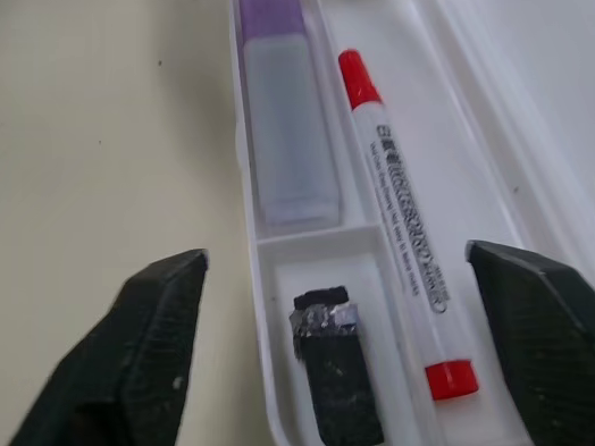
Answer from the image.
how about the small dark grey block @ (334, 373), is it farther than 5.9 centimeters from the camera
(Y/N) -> Y
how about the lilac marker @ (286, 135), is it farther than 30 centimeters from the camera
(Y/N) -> N
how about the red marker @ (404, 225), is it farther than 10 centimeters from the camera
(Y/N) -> Y
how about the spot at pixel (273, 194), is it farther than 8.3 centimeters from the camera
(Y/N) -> Y
